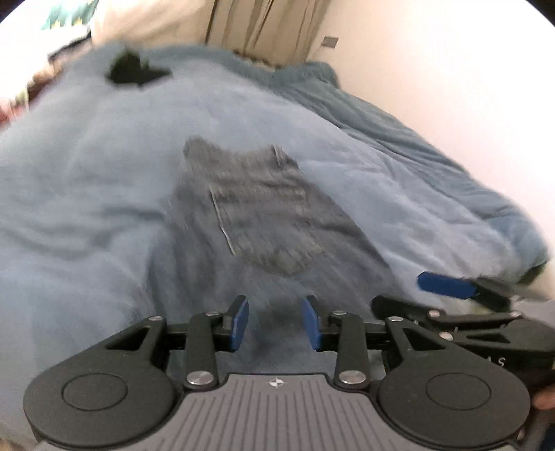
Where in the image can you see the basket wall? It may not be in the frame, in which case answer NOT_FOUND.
NOT_FOUND
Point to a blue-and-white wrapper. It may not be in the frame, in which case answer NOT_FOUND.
NOT_FOUND
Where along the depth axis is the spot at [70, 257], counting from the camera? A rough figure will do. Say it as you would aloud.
Twenty centimetres.
